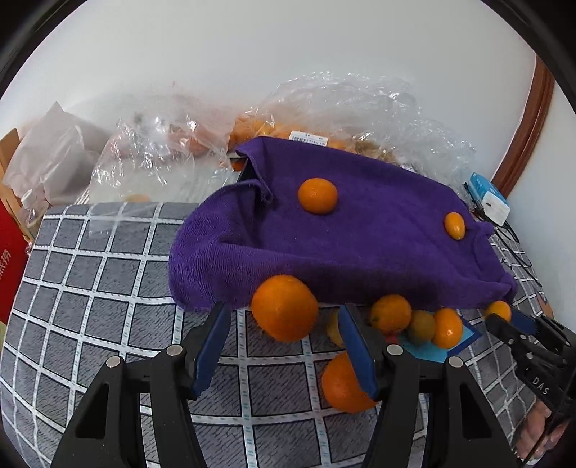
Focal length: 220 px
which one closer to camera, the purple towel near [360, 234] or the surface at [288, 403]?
Comparing the purple towel near [360, 234] and the surface at [288, 403], the smaller distance from the camera belongs to the surface at [288, 403].
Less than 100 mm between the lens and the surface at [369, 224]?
No
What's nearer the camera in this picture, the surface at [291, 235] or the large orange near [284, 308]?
Comparing the surface at [291, 235] and the large orange near [284, 308], the smaller distance from the camera belongs to the large orange near [284, 308].
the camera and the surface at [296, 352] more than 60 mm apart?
Yes
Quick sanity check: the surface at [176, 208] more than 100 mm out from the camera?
Yes
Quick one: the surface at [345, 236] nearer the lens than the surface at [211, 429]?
No
